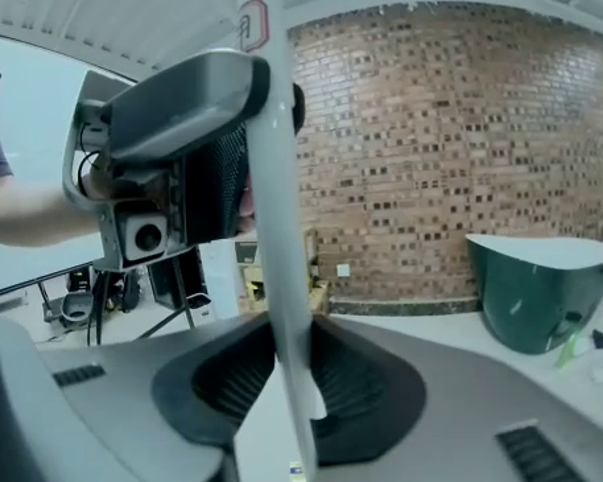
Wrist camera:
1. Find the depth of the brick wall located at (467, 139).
roughly 1.0 metres
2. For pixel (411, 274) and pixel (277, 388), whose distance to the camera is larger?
pixel (411, 274)
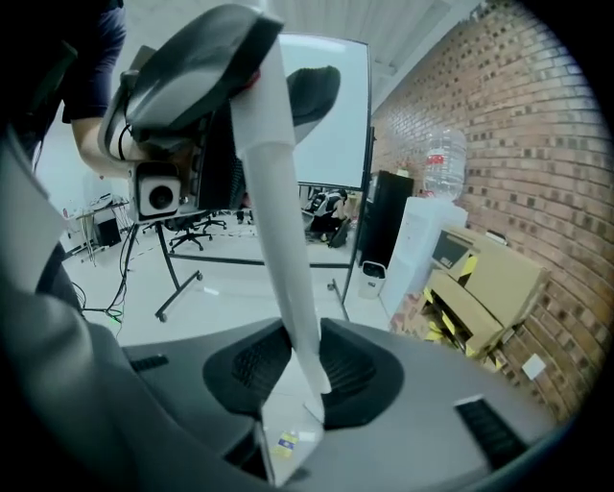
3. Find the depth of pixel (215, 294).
roughly 1.1 metres
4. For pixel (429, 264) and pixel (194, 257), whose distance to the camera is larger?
pixel (194, 257)
